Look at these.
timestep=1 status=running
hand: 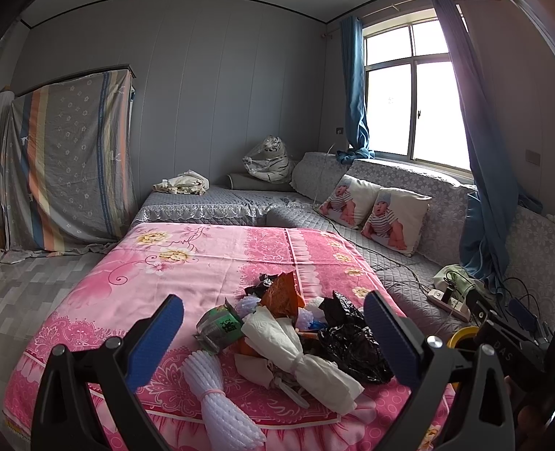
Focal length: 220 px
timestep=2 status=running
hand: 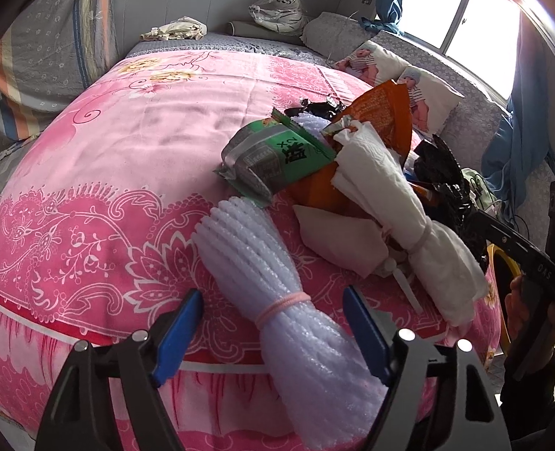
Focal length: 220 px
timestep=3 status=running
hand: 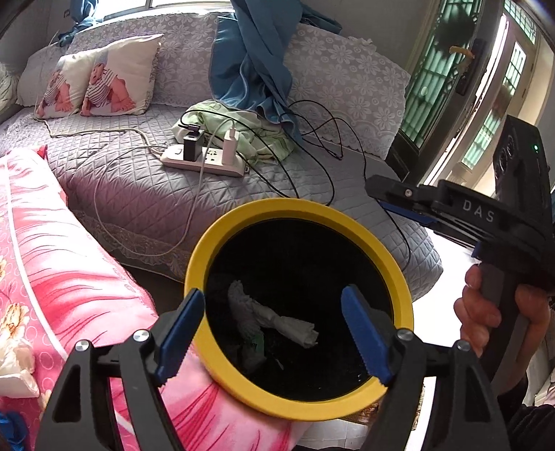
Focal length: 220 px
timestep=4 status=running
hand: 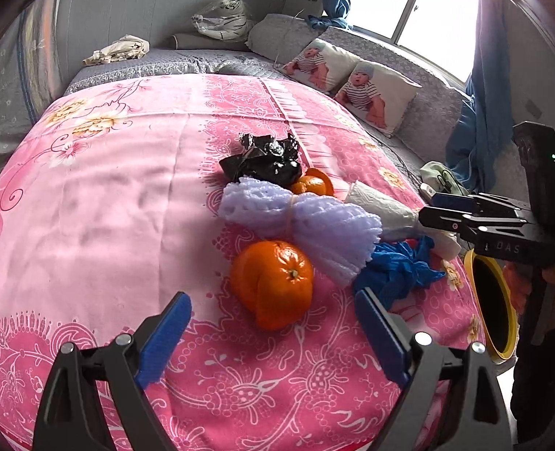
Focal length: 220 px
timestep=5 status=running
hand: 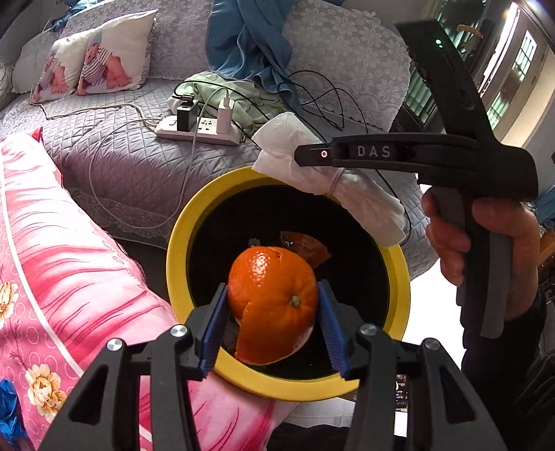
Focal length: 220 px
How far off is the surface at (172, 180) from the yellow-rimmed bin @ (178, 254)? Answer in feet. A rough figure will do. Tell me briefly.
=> ~1 ft
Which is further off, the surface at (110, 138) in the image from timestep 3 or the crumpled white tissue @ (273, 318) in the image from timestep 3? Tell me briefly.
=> The surface at (110, 138) in the image from timestep 3 is deeper.
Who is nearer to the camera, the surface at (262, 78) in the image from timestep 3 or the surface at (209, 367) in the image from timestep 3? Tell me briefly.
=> That would be the surface at (209, 367) in the image from timestep 3.
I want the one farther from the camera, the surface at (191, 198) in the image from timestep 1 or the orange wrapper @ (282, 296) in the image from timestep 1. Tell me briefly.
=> The more distant is the surface at (191, 198) in the image from timestep 1.
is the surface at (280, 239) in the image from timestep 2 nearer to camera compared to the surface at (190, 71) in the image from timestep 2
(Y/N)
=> Y
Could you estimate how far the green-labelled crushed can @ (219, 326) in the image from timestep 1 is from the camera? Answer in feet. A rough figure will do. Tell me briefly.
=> The camera is 1 ft from the green-labelled crushed can @ (219, 326) in the image from timestep 1.
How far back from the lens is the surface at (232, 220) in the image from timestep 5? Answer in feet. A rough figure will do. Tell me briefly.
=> It's roughly 1 ft from the lens.
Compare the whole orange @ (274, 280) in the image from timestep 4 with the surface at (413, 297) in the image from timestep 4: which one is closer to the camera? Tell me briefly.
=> Pretty sure it's the whole orange @ (274, 280) in the image from timestep 4.
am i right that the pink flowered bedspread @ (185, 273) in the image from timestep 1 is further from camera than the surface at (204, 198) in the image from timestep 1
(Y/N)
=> N
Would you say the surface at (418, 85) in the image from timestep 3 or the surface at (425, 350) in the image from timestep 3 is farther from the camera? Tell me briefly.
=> I think the surface at (418, 85) in the image from timestep 3.
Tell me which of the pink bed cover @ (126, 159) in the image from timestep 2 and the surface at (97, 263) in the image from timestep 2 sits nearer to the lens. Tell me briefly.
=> The surface at (97, 263) in the image from timestep 2.
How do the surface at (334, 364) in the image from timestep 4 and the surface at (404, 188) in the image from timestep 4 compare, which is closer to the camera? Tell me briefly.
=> Pretty sure it's the surface at (334, 364) in the image from timestep 4.
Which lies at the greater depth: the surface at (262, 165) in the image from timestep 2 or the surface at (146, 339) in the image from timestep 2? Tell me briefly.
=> The more distant is the surface at (262, 165) in the image from timestep 2.
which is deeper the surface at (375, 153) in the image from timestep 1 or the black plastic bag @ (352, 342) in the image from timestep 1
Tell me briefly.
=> The surface at (375, 153) in the image from timestep 1 is deeper.
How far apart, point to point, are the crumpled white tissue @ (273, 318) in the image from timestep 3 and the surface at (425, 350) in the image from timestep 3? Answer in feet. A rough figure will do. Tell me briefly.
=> I get 1 ft.
